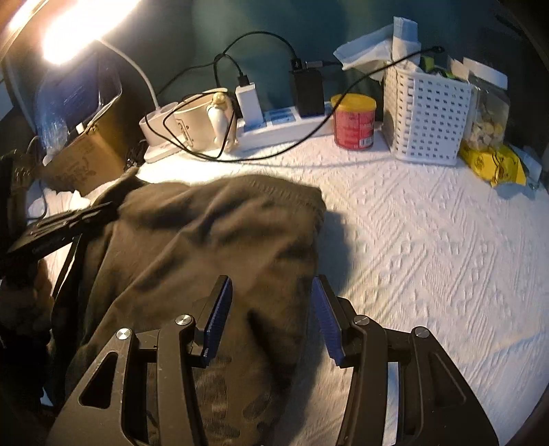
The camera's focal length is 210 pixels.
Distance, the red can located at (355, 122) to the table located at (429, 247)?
15.9 cm

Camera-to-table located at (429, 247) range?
14.4 cm

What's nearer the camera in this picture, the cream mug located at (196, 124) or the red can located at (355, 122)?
The red can

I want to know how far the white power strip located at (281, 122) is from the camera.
27.1 cm

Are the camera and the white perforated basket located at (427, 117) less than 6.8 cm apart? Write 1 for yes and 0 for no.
0

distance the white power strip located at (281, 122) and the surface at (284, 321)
25.3 cm

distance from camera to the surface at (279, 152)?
25.9 cm

